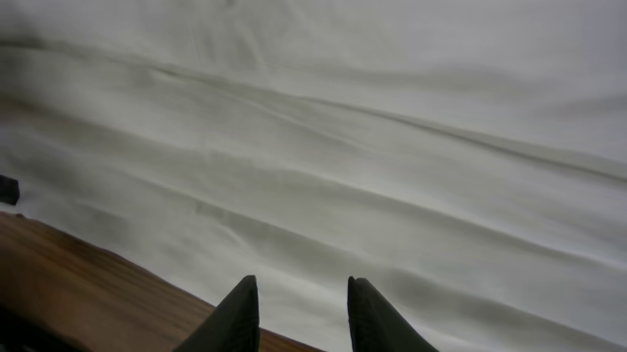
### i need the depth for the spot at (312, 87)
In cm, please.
Estimated at 12.6cm.

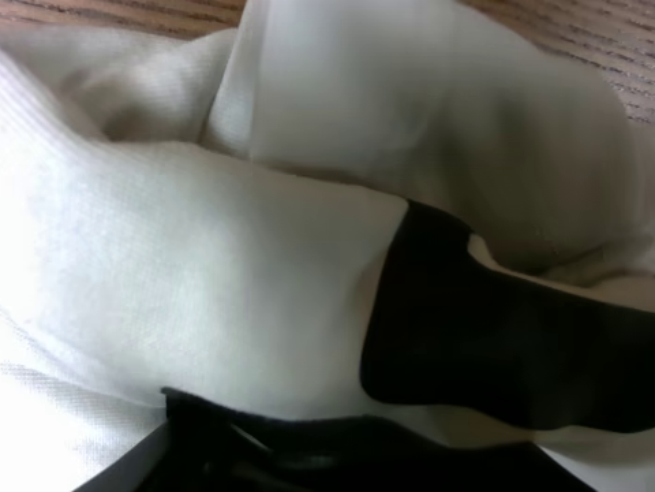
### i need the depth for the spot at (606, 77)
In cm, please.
Estimated at 10.0cm.

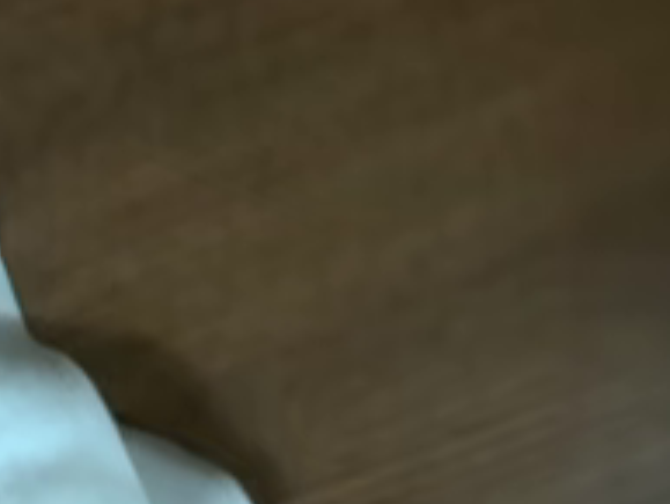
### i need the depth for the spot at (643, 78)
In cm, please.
Estimated at 22.1cm.

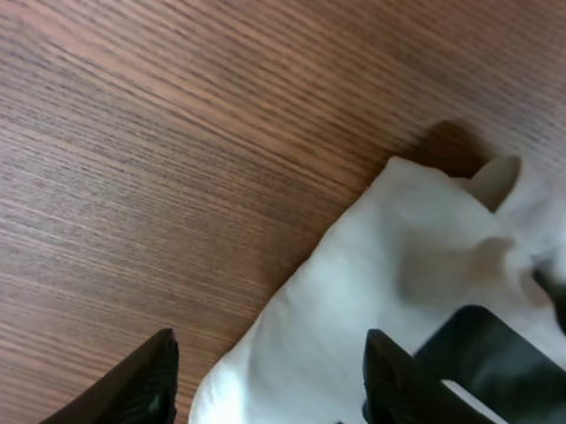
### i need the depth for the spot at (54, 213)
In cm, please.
Estimated at 14.4cm.

